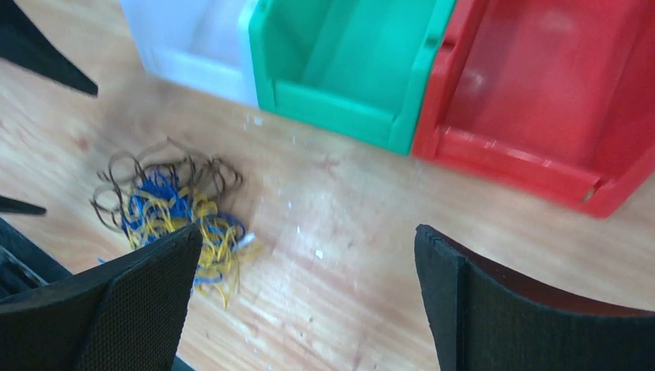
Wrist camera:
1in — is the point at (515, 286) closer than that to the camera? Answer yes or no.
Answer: No.
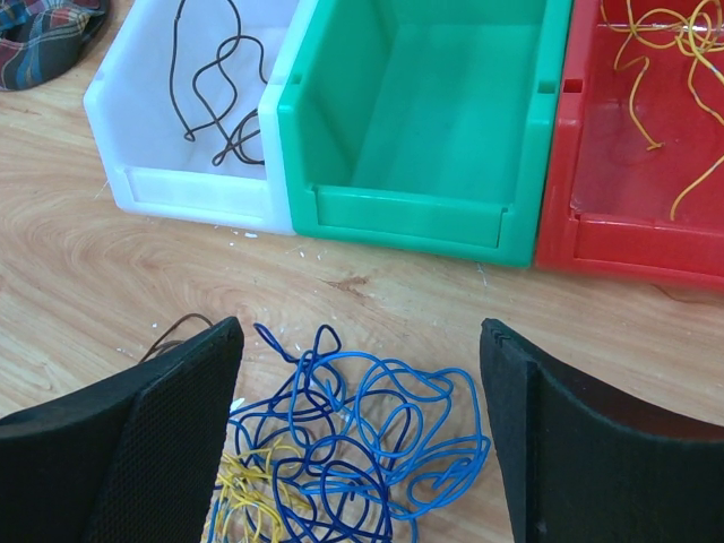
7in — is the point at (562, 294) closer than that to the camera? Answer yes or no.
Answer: No.
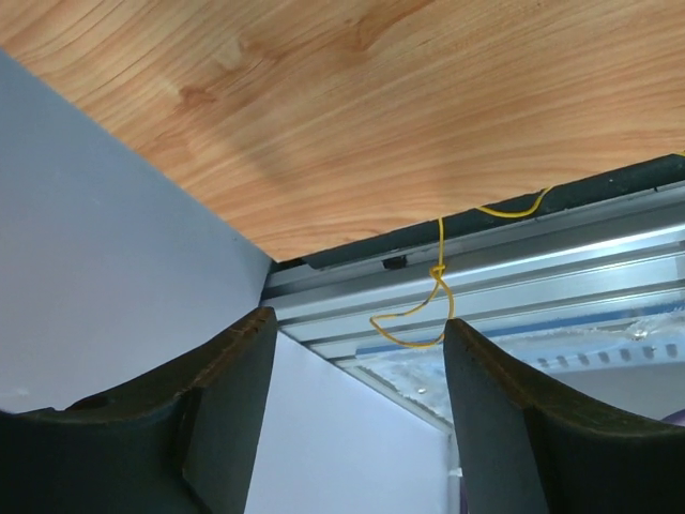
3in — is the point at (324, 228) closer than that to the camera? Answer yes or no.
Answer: No.
